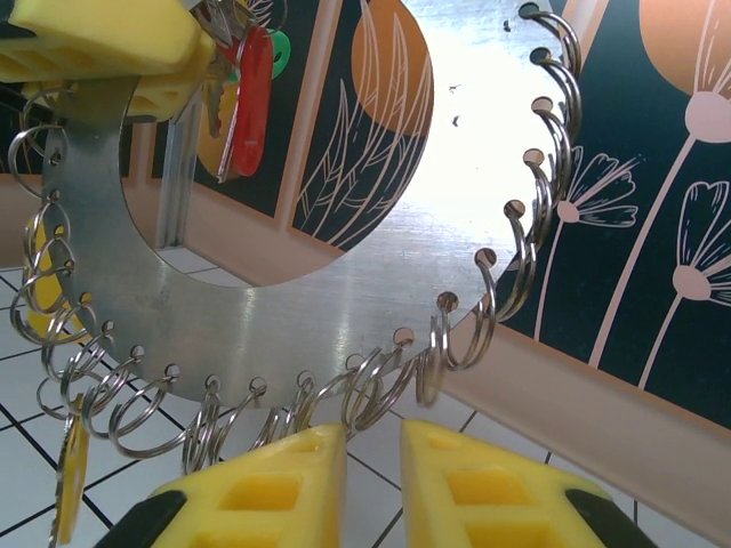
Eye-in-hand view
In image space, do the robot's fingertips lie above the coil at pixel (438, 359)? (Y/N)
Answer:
N.
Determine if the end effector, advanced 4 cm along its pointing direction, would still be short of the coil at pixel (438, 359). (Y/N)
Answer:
N.
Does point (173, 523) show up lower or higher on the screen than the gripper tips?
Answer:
Lower.
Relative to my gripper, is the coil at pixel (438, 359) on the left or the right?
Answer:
Right.
